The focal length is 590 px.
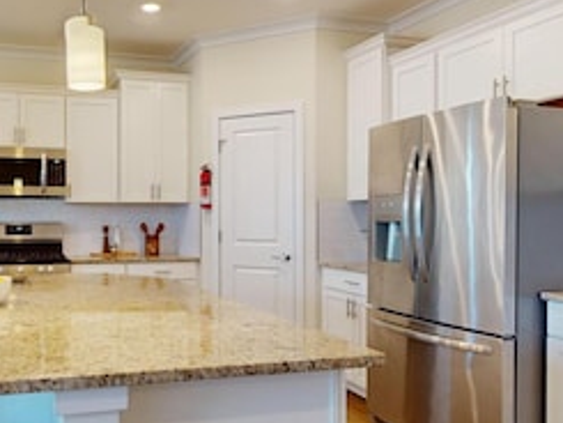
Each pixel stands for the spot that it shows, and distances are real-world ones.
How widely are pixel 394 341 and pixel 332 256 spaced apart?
1129 mm

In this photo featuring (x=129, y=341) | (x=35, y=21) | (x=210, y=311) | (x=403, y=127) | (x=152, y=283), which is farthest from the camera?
(x=35, y=21)

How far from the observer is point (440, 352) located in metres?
3.08

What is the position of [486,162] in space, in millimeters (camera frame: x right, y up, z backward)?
(850, 215, -2880)

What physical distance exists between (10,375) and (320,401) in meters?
0.77

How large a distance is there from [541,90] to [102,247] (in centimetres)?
330

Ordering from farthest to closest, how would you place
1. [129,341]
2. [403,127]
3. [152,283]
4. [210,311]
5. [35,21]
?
[35,21]
[403,127]
[152,283]
[210,311]
[129,341]

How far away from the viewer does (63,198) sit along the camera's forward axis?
4573mm

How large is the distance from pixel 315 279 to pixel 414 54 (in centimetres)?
161

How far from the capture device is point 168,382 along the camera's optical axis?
4.28ft

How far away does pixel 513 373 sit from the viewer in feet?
9.35

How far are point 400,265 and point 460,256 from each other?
0.41 metres

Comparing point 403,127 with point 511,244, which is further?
point 403,127

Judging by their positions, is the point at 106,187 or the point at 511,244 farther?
the point at 106,187

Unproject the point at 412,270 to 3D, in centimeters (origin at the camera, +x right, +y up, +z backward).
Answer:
(62, -30, -322)

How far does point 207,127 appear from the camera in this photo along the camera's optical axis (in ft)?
15.0

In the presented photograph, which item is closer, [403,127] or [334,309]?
[403,127]

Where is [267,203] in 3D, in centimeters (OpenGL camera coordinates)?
(-15, 6, -446)

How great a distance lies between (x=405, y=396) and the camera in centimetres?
331

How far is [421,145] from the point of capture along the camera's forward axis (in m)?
3.21

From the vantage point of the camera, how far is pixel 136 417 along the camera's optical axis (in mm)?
1312

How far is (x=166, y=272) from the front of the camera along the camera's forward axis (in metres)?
4.53

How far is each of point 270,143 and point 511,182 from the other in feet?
6.57
